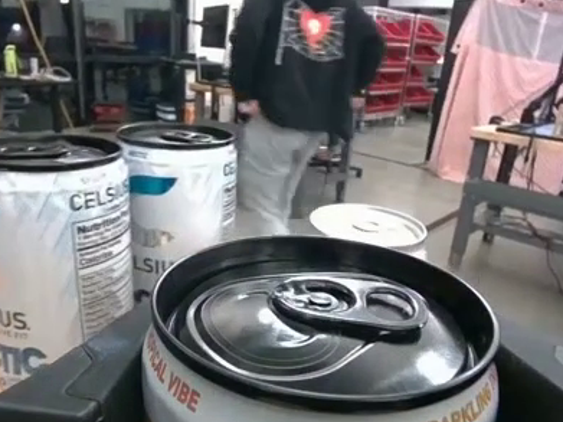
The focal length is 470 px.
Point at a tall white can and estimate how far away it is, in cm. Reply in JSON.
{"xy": [43, 183], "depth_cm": 15.0}
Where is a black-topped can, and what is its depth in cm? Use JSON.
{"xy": [321, 389], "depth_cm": 6.0}
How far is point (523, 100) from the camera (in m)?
3.614
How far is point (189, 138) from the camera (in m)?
0.211
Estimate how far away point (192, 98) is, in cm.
463.2
